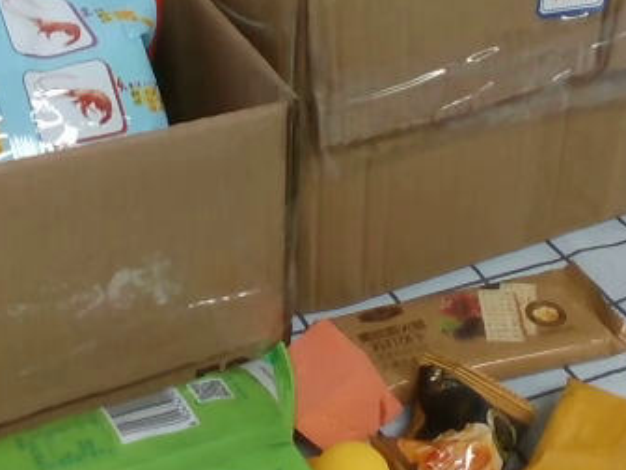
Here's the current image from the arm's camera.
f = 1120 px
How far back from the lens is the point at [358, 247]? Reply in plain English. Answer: In camera coordinates, the point at [358, 247] has a depth of 52.7 centimeters.
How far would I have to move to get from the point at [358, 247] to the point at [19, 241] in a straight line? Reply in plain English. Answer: Between the point at [358, 247] and the point at [19, 241], the distance is 18.8 centimeters.
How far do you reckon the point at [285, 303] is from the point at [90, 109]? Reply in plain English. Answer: Measured point to point, the point at [285, 303] and the point at [90, 109] are 11.1 centimeters apart.
